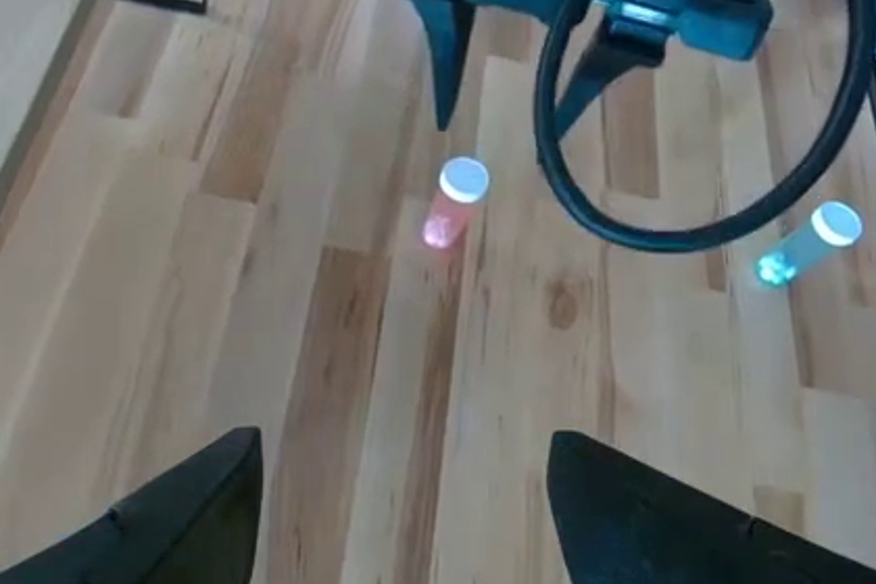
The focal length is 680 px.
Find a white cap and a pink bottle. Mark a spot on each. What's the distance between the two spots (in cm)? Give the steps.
White cap: pixel (837, 224), depth: about 39.7 cm
Pink bottle: pixel (466, 182), depth: about 37.3 cm
Difference across the image: about 22.5 cm
Depth difference = 39.7 - 37.3 = 2.4 cm
Straight-line distance = sqrt(difference across the image^2 + depth difference^2) = sqrt(22.5^2 + 2.4^2) = 22.6 cm
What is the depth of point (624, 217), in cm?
45.7
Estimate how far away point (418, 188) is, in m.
0.44
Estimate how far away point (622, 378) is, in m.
0.41
